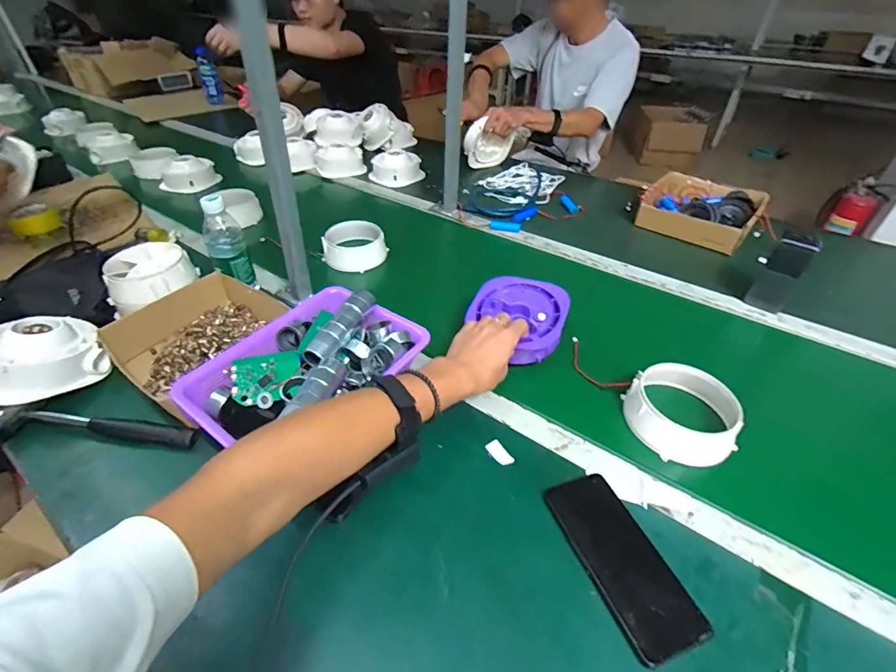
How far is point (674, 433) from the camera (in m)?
0.500
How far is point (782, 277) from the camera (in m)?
0.690
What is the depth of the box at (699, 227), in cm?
94.6
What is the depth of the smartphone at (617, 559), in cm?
42.5
